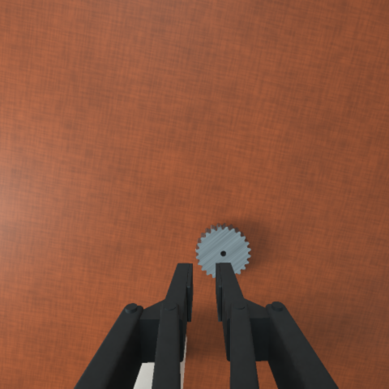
- fingertip-to-gear located at (222, 242) lateral offset (cm): right: 1.7
- remaining end effector advance to the gear located at (222, 242) (cm): 8.5
